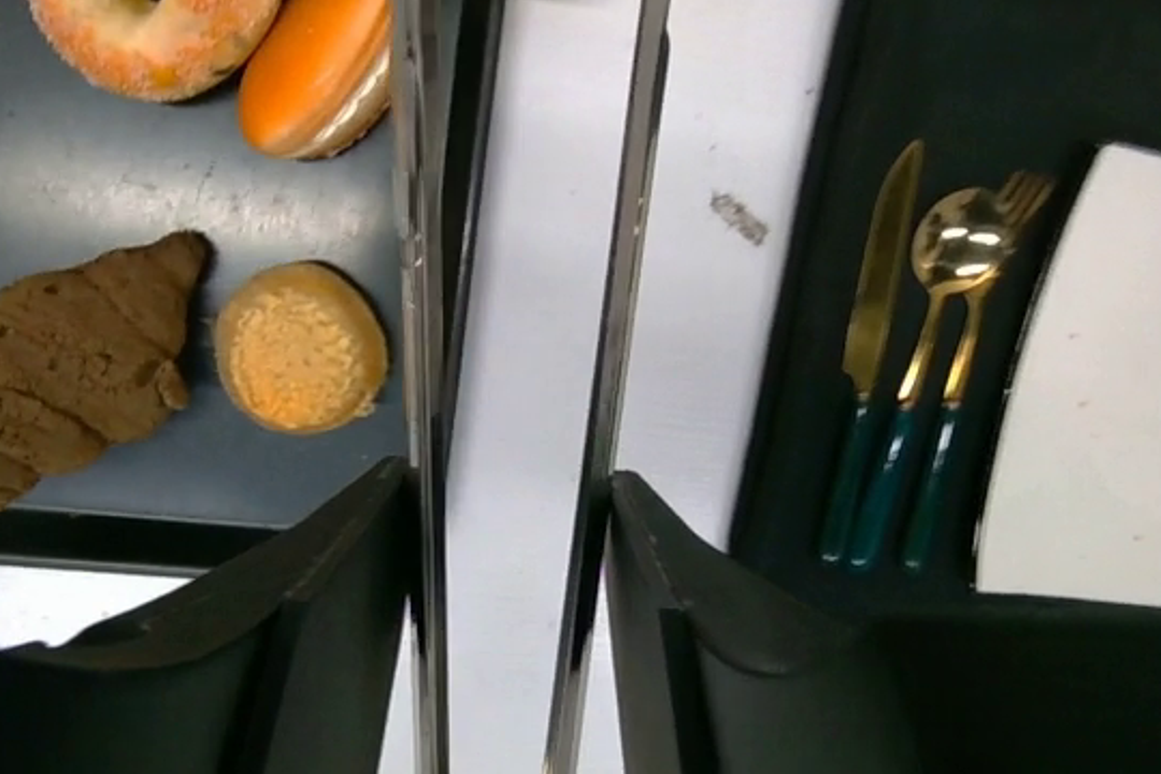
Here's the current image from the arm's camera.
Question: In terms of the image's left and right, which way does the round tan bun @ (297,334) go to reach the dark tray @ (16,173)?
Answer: Left

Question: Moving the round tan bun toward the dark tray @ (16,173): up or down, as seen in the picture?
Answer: Up

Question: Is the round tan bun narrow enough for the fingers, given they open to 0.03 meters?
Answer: No

